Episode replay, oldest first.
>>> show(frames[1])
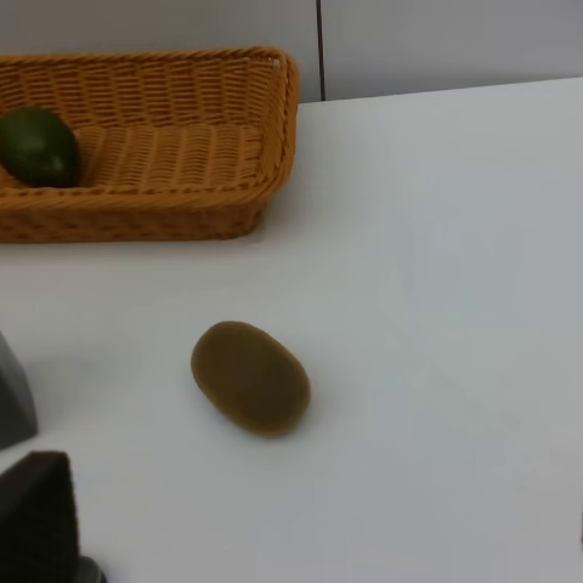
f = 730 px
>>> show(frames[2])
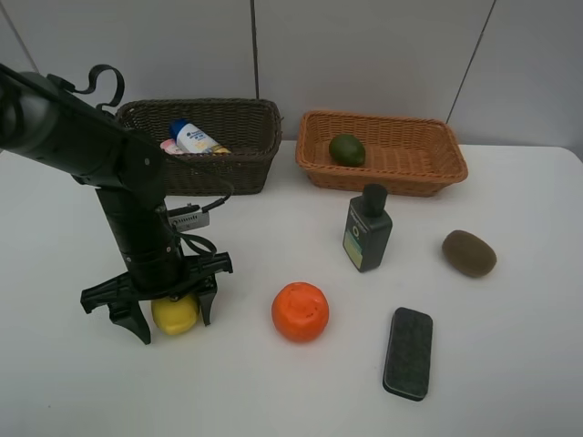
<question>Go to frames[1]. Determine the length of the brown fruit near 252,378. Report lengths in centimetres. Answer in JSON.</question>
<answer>{"answer_cm": 8.2}</answer>
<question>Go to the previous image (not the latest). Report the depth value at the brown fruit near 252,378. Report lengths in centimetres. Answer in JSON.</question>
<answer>{"answer_cm": 42.5}</answer>
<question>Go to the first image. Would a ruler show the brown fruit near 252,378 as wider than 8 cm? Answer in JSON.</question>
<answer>{"answer": false}</answer>
